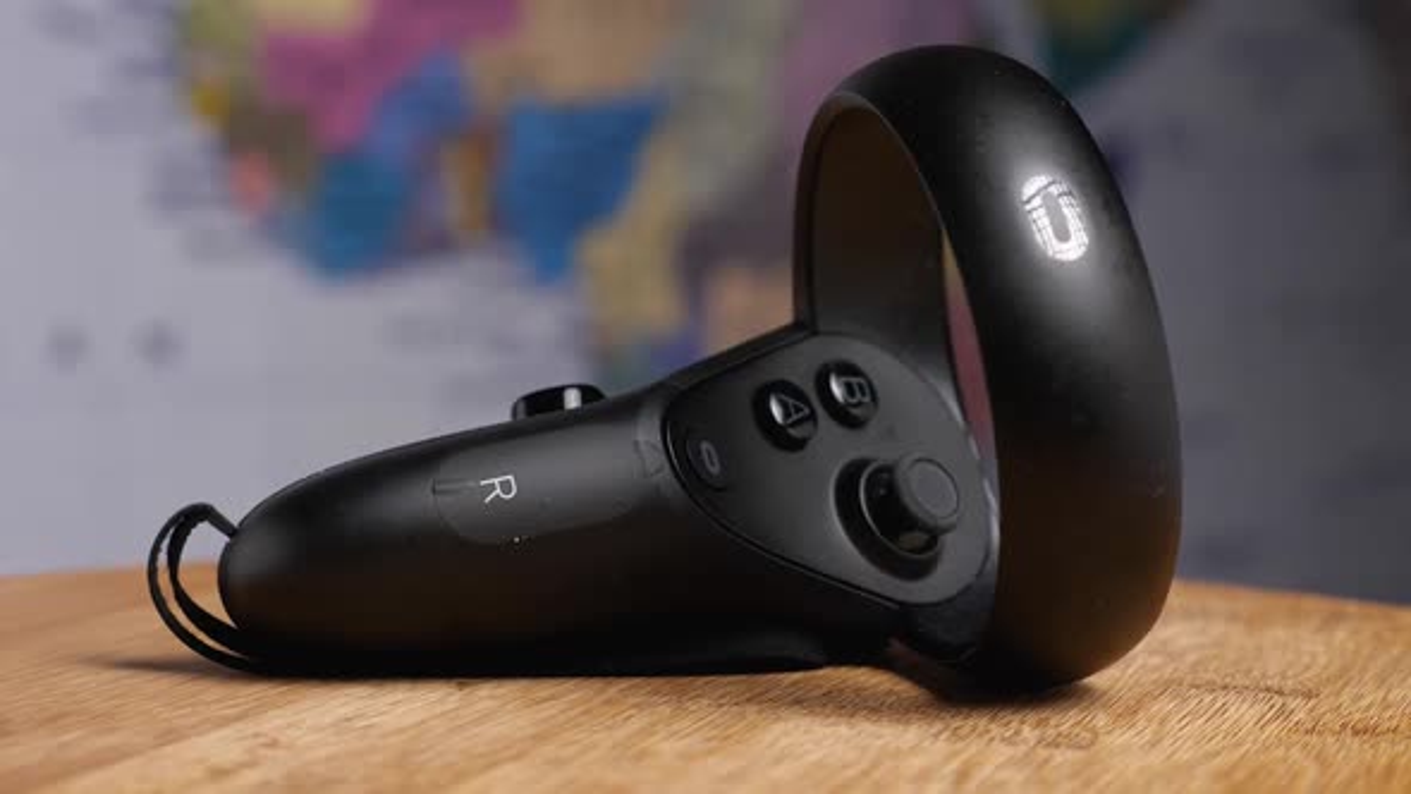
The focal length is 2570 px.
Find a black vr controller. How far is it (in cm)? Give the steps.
Position in the image: (788, 450)
Opposite edges: (214, 658), (1153, 307)
Size in pixels = sqrt((1153 - 214)^2 + (658 - 307)^2) = 1002 px
True size ≈ 13.5 cm
Depth = focal length * true size / size in pixels = 2570 * 13.5 / 1002 = 34.6 cm
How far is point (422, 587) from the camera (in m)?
0.344
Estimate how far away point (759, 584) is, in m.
0.349
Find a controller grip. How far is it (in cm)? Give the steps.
Position in the image: (522, 558)
Opposite edges: (230, 544), (895, 615)
Size in pixels = sqrt((895 - 230)^2 + (615 - 544)^2) = 669 px
True size ≈ 9.0 cm
Depth = focal length * true size / size in pixels = 2570 * 9.0 / 669 = 34.6 cm
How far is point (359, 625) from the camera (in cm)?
34.4
